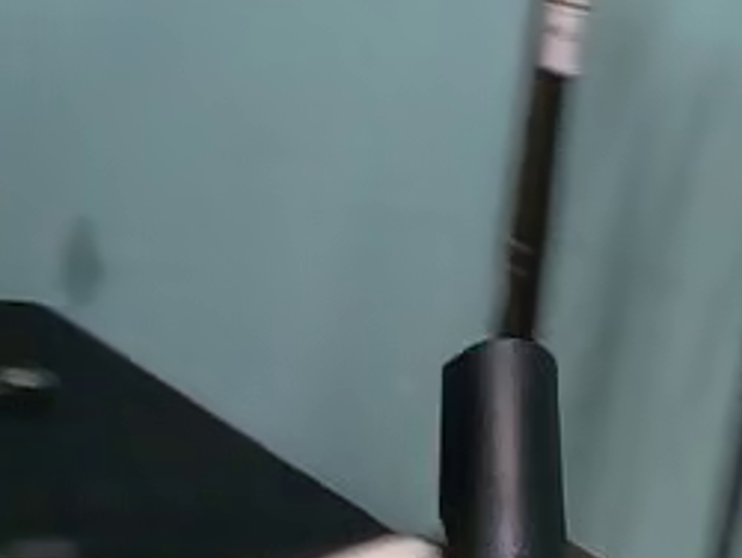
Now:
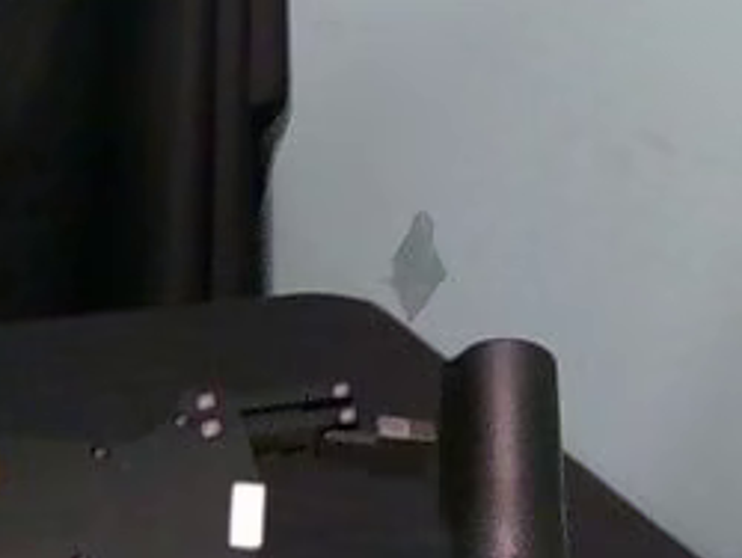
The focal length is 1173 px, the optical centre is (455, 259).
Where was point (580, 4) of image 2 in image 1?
[204, 19]
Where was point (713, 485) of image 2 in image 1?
[341, 427]
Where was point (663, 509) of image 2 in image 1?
[304, 454]
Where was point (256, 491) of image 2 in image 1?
out of view
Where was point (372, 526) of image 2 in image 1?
[38, 494]
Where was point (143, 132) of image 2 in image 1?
out of view
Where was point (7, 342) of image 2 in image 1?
out of view
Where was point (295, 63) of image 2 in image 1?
out of view
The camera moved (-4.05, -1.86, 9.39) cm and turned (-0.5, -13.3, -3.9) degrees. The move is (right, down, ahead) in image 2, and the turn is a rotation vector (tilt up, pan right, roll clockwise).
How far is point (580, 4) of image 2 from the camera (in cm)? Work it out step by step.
In image 1: (204, 19)
Lens distortion: small
With the camera's turn undone = (204, 19) rotated by (0.5, 13.3, 3.9) degrees = (496, 6)
Disparity in x = 496 - 580 = -84 px
Pixels from centre = 496 - 455 = 41 px
Depth = (focal length · move right - pixels from centre · move ahead) / disparity = (1173 · (-4.05) - 41 · 9.39) / (-84) = (-4750.65 - 384.99) / (-84) = -5135.64 / (-84) = 61.1 cm
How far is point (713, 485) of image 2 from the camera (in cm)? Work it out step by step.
In image 1: (341, 427)
Lens distortion: small
With the camera's turn undone = (341, 427) rotated by (0.5, 13.3, 3.9) degrees = (603, 418)
Disparity in x = 603 - 713 = -110 px
Pixels from centre = 603 - 455 = 148 px
Depth = (focal length · move right - pixels from centre · move ahead) / disparity = (1173 · (-4.05) - 148 · 9.39) / (-110) = (-4750.65 - 1389.72) / (-110) = -6140.37 / (-110) = 55.8 cm
